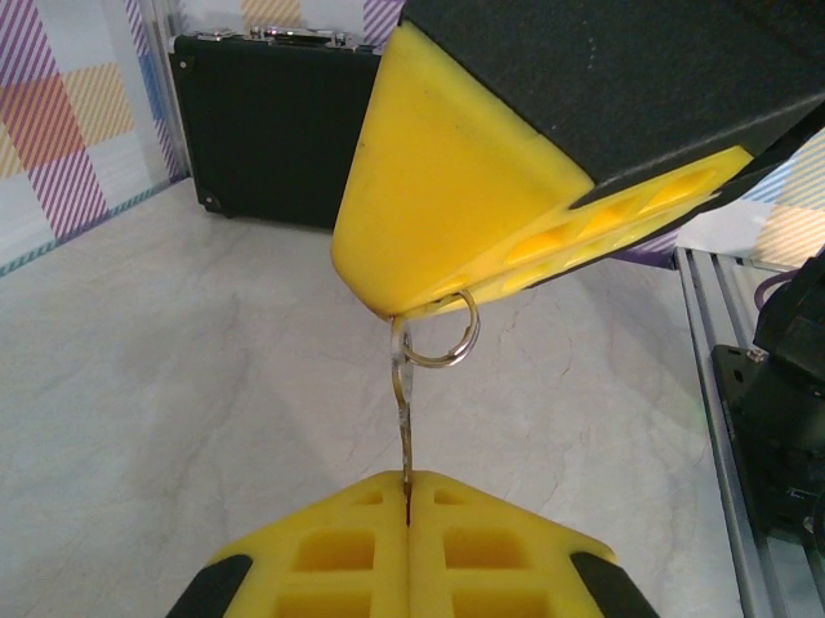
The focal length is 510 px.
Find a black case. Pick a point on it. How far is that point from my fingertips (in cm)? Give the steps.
Where the fingertips would meet: at (409, 501), depth: about 9.3 cm
Black case: at (273, 106), depth: about 55.2 cm
Ahead = object depth - fingertip depth = 55.2 - 9.3 = 45.9 cm
Right of the fingertips: about -14.5 cm
Down from the fingertips: about -25.9 cm
Straight-line distance = sqrt(ahead^2 + right^2 + down^2) = sqrt(45.9^2 + (-14.5)^2 + (-25.9)^2) = 54.7 cm
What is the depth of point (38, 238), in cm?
60.6
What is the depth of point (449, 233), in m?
0.07
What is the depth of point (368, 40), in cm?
64.2
